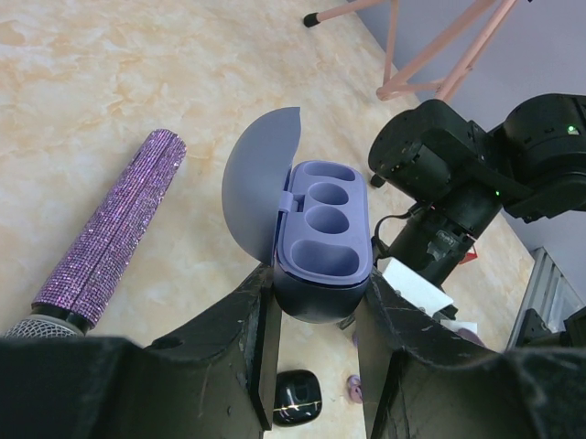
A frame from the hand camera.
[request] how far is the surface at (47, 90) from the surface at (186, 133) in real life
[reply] Around 5 in.
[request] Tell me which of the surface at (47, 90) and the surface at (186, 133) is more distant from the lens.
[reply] the surface at (186, 133)
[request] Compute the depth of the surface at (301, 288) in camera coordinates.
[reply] 4 in.
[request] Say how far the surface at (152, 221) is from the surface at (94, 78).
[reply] About 6 in, straight-line.
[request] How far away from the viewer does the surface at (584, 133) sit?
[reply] I'd say 10 in.
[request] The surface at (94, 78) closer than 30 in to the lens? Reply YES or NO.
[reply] YES
